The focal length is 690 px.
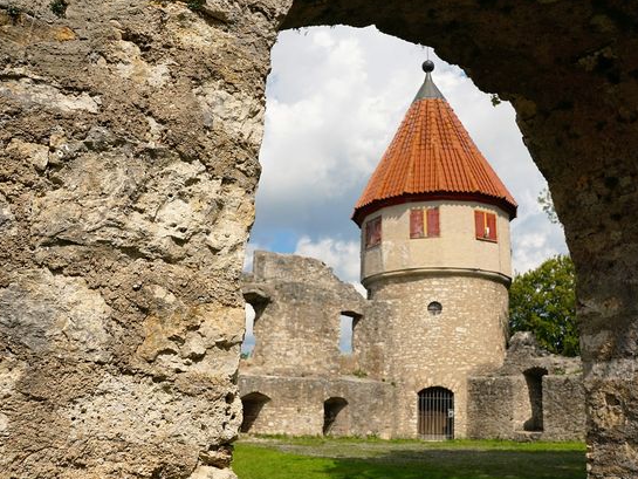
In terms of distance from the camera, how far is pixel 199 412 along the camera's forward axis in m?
2.17

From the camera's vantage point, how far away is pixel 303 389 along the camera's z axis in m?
21.1

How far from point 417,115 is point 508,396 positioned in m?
11.1

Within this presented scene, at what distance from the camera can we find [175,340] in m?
2.18

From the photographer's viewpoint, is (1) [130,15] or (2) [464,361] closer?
(1) [130,15]

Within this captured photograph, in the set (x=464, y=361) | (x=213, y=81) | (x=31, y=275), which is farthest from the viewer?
(x=464, y=361)

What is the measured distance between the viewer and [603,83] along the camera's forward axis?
4.52 m

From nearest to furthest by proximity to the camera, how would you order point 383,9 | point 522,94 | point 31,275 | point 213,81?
point 31,275 → point 213,81 → point 383,9 → point 522,94

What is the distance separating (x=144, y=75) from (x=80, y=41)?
0.73ft

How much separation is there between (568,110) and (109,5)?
11.5 feet

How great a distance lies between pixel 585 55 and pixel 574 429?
1756cm

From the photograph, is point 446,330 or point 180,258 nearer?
point 180,258

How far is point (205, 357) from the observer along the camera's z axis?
7.33ft

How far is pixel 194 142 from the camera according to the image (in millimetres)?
2326

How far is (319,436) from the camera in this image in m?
20.9

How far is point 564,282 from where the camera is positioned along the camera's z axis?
104 ft

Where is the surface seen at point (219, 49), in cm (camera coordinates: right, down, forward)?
(-35, -68, 246)

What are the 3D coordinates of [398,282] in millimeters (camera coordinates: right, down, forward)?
(2769, 1509, 24159)

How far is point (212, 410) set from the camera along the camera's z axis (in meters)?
2.19

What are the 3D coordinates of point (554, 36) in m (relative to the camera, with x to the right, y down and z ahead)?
(1.45, -1.25, 4.29)

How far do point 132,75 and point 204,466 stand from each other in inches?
50.4

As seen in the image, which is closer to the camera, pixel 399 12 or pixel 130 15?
pixel 130 15

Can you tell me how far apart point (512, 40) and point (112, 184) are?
3075 mm
